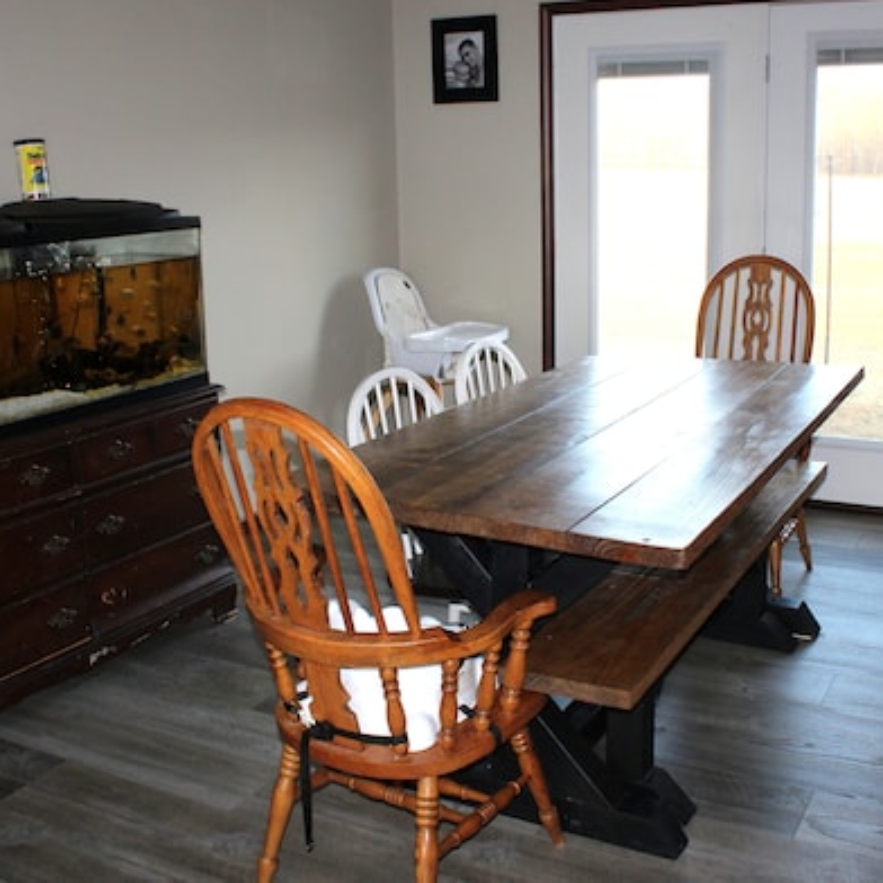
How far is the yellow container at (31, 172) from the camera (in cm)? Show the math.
Endpoints: (29, 138), (38, 199)
Physical span ≈ 17.1 cm
Apparent span = sqrt((38 - 29)^2 + (199 - 138)^2) = 62 px
Focal length ≈ 1250 px
Distance = focal length * physical span / apparent span = 1250 * 17.1 / 62 = 344.8 cm
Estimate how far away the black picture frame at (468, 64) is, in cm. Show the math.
Endpoints: (466, 16), (465, 103)
Physical span ≈ 36.7 cm
Apparent span = sqrt((466 - 465)^2 + (103 - 16)^2) = 87 px
Distance = focal length * physical span / apparent span = 1250 * 36.7 / 87 = 527.3 cm
